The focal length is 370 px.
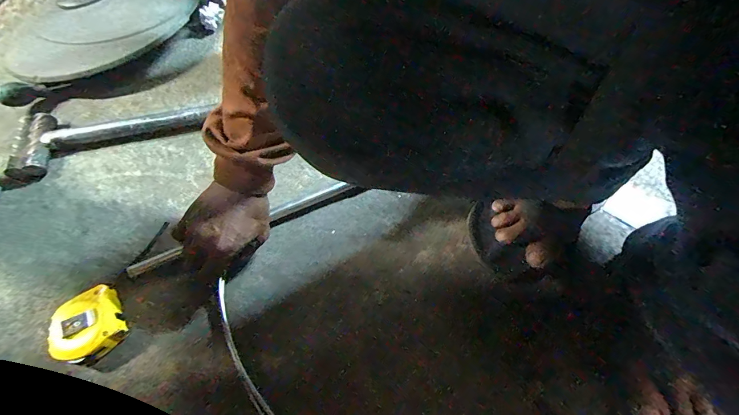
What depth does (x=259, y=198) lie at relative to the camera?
0.42 metres

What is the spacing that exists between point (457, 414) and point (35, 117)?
2.286 feet

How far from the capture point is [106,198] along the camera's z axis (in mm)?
511

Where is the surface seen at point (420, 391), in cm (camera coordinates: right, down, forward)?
(5.7, 20.5, 41.5)

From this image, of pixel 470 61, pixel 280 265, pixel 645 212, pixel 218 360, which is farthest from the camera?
pixel 645 212

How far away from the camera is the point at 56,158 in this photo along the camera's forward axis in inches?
20.81

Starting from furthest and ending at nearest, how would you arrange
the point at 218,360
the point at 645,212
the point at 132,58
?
the point at 132,58
the point at 645,212
the point at 218,360

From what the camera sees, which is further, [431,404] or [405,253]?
[405,253]

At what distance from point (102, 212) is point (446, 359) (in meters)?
0.48

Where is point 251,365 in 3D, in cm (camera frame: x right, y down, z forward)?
(-12.7, 17.0, 40.0)

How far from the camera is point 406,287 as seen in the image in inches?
18.24

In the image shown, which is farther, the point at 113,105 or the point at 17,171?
the point at 113,105

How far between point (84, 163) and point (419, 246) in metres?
0.49

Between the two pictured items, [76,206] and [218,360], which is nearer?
[218,360]

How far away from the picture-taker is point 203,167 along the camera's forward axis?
0.53 m

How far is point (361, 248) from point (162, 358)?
0.827 ft

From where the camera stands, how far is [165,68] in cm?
63.1

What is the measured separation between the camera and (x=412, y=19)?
32.9cm

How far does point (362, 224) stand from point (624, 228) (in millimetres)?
343

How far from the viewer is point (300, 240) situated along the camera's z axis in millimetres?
480

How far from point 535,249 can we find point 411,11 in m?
0.30

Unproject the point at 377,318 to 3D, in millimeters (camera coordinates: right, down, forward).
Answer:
(10, 134, 449)

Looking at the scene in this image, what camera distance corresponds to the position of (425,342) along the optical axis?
1.444ft
